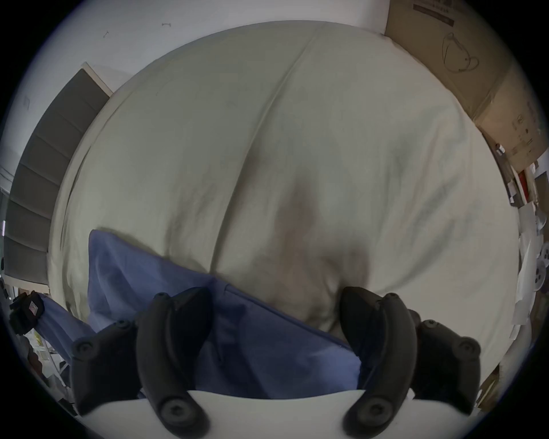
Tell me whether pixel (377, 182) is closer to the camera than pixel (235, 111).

yes

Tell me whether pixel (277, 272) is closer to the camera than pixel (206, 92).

yes

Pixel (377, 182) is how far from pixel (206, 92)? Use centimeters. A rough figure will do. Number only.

18

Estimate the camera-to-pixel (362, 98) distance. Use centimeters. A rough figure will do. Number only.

10

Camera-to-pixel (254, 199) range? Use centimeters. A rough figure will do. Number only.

9

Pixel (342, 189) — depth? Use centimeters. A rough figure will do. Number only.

8

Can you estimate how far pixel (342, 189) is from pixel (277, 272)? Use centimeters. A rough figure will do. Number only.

6

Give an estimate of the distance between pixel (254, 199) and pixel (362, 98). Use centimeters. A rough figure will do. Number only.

13

